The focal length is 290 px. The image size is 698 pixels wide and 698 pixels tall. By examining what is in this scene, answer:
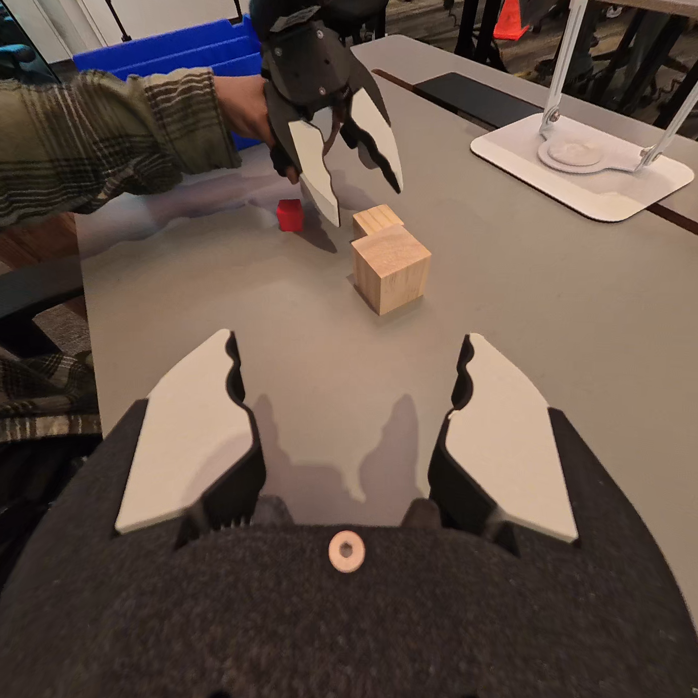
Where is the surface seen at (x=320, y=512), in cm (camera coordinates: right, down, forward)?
(-1.9, 11.0, 19.8)

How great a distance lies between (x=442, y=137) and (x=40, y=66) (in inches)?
98.76

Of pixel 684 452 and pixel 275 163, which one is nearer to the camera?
pixel 684 452

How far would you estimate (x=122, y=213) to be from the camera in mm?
396

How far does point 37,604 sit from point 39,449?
13.70 inches

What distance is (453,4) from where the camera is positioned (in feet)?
10.47

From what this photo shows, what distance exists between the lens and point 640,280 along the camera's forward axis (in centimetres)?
27.7

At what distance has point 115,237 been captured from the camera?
1.215 feet

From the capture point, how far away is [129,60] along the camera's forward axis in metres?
0.47

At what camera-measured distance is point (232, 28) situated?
495 millimetres

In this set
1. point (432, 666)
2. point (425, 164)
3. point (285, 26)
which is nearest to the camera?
point (432, 666)

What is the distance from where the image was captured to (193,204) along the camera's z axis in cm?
39.7

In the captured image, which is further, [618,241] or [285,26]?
[618,241]

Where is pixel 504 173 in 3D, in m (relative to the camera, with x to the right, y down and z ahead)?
(0.202, -0.228, 0.382)

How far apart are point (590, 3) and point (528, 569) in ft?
9.60

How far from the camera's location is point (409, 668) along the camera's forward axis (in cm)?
3.8

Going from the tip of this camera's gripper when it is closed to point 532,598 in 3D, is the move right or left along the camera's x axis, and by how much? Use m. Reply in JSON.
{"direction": "right", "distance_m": 0.028}

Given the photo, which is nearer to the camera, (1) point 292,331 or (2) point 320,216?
(1) point 292,331

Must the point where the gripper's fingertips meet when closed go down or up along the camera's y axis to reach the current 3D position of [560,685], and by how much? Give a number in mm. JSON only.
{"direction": "down", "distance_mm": 52}

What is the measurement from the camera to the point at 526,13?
77.76 inches

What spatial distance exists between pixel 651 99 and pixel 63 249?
315.8 cm

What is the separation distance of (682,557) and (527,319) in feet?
0.59

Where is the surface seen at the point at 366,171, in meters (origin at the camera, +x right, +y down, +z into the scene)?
(0.024, -0.247, 0.409)

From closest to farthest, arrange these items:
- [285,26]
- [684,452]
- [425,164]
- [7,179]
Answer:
[684,452]
[285,26]
[7,179]
[425,164]

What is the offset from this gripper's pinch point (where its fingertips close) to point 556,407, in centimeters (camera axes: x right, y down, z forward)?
(15.7, 5.3, 7.9)

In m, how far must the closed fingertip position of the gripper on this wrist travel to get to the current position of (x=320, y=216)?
0.27

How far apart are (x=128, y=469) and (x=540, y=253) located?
367 mm
